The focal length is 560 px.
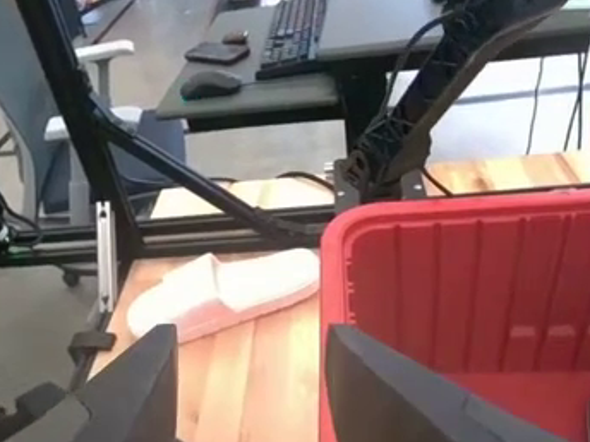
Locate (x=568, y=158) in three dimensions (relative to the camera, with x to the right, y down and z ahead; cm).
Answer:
(39.1, -8.9, 88.6)

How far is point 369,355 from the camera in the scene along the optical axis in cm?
9.2

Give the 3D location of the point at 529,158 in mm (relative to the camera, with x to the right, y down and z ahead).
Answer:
(343, -92, 900)

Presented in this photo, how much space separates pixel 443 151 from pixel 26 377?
6.298ft

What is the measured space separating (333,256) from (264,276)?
27.4 centimetres

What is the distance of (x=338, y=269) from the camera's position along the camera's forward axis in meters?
0.440

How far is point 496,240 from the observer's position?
1.620 feet

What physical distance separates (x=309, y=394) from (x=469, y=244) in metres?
0.228

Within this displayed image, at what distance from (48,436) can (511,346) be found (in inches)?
21.87

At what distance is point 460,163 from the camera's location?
913 millimetres

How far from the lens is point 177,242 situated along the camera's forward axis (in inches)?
32.63

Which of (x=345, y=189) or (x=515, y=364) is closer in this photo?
(x=515, y=364)

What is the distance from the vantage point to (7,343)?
1.979 meters

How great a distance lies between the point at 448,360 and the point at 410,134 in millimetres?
239

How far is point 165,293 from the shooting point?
686 mm

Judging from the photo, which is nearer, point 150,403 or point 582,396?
point 150,403

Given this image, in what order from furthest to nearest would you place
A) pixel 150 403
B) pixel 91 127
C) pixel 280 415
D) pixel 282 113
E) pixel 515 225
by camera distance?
pixel 282 113, pixel 91 127, pixel 280 415, pixel 515 225, pixel 150 403

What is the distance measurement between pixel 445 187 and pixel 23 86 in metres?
1.297

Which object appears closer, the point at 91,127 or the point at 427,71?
the point at 427,71

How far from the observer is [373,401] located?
85mm

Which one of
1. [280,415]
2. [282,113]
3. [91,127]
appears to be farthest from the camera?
[282,113]

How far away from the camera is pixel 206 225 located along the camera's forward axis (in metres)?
0.848

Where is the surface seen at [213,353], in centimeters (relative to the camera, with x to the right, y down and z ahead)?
(-9.8, 15.8, 65.0)
